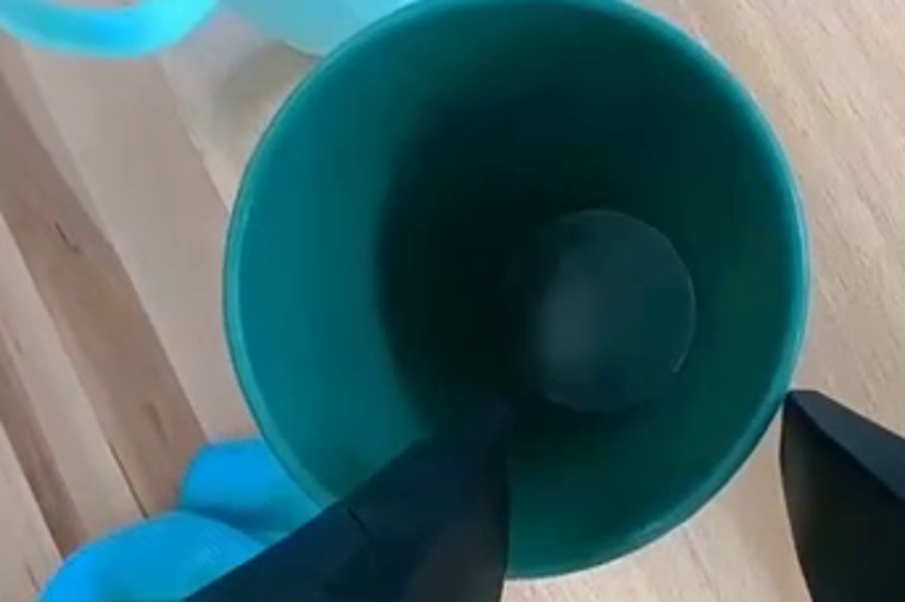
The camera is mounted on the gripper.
[INFO] required lateral move for the dark green cup: left
[INFO] required lateral move for the teal cloth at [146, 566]: left
[INFO] fingertips to the dark green cup along approach axis (m): 0.050
